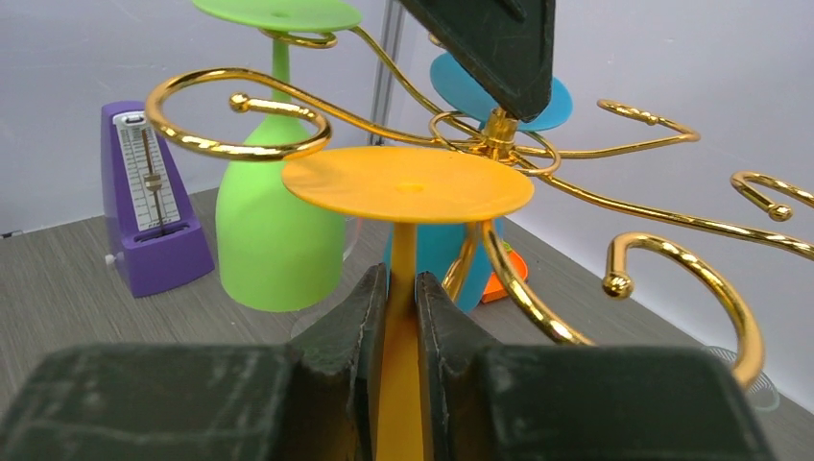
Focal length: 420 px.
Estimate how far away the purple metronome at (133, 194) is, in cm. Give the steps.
Real span ≈ 19.6 cm
Edge pixels: (101, 118), (173, 288)
Apparent span = √((173 - 101)² + (288 - 118)²) = 185 px
Depth = focal length × real span / apparent span = 420 × 19.6 / 185 = 44.5 cm
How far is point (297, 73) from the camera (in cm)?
73.8
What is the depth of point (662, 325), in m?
0.592
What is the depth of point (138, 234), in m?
0.450
